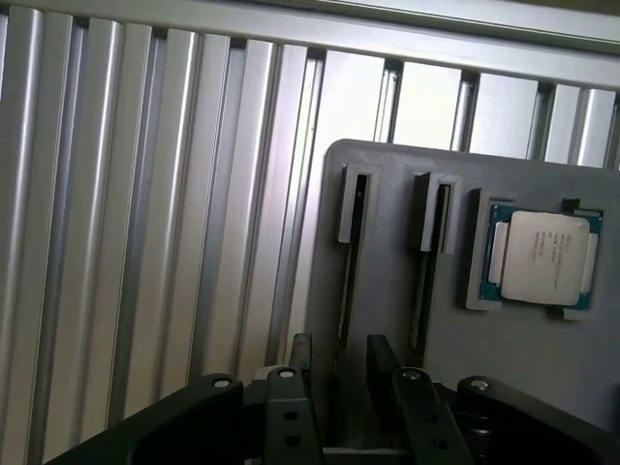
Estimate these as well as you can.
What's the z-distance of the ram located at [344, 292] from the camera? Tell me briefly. Close to 18.8 cm.
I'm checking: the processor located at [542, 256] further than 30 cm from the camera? no
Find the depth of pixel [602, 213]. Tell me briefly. 17.8 cm or so.
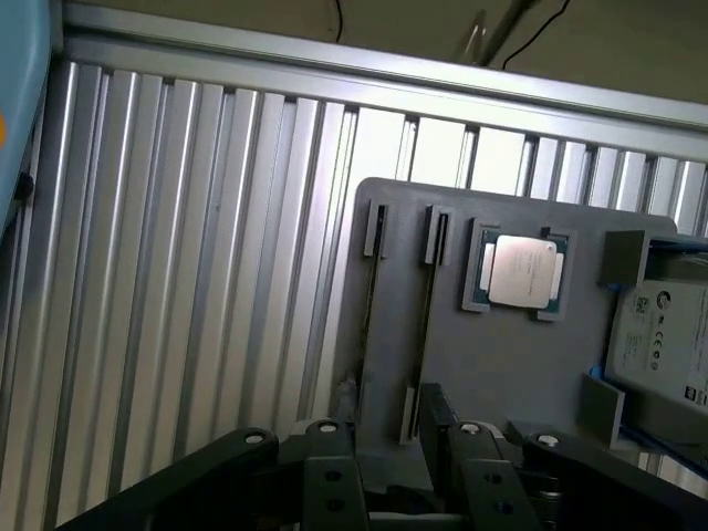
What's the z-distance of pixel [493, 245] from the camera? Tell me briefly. Close to 26.5 cm.
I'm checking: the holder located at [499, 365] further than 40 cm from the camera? no
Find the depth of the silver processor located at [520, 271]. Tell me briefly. 26.4 cm or so.
